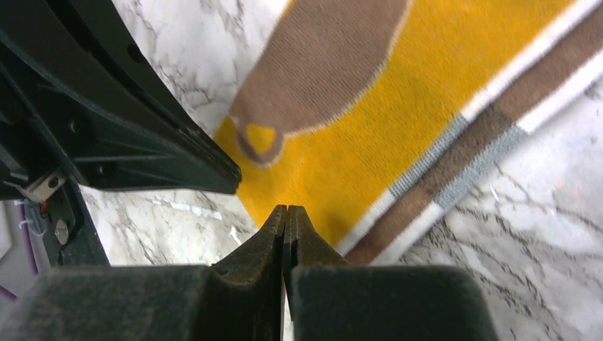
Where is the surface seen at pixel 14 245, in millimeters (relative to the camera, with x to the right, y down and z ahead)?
(-450, 113, 474)

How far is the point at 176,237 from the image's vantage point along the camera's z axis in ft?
0.857

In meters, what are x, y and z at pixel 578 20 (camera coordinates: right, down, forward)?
(0.102, -0.057, 0.114)

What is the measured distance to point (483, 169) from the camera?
138 millimetres

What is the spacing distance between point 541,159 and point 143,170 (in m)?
0.192

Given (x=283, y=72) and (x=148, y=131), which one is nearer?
(x=148, y=131)

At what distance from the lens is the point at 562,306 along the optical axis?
4.98 inches

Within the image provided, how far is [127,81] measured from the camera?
140 mm

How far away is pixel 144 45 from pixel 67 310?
30.3 cm

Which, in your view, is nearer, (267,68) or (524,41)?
(524,41)

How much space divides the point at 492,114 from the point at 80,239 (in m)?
0.423

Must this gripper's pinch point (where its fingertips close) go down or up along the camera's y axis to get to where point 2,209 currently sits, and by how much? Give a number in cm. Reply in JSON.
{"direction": "down", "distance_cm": 4.1}

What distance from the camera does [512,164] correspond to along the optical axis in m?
0.134

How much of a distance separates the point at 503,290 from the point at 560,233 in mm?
34

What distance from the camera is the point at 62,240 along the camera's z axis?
14.34 inches

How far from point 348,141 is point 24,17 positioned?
136 mm

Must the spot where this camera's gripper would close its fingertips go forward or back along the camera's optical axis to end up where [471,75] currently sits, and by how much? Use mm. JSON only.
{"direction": "back", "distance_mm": 22}

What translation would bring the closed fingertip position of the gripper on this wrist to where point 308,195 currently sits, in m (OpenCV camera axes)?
(0.010, -0.005, 0.025)

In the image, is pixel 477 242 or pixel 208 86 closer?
pixel 477 242

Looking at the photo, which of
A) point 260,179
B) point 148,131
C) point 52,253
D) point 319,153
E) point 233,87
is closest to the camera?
point 148,131

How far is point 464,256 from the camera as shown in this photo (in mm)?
145

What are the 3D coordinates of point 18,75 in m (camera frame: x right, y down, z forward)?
(-0.110, -0.037, 0.117)

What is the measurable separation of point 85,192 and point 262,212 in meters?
0.268

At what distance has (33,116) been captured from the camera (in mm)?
130

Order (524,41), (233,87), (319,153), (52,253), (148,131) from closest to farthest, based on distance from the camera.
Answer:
1. (524,41)
2. (148,131)
3. (319,153)
4. (233,87)
5. (52,253)

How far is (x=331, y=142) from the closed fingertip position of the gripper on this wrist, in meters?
0.043

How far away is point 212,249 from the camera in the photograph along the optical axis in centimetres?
23.8
